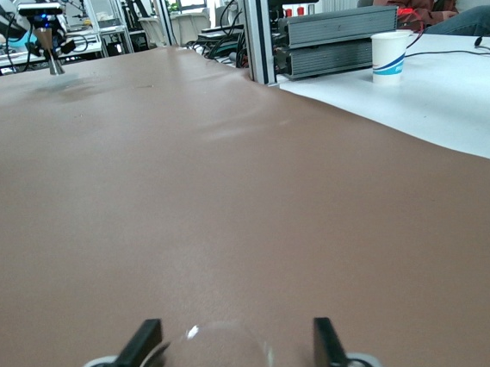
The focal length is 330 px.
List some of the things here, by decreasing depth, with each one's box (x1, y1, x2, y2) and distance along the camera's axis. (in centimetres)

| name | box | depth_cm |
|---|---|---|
| gray metal box | [276, 39, 372, 79] | 74.6 |
| gray metal box | [278, 6, 397, 49] | 72.2 |
| white paper cup | [371, 31, 410, 84] | 61.2 |

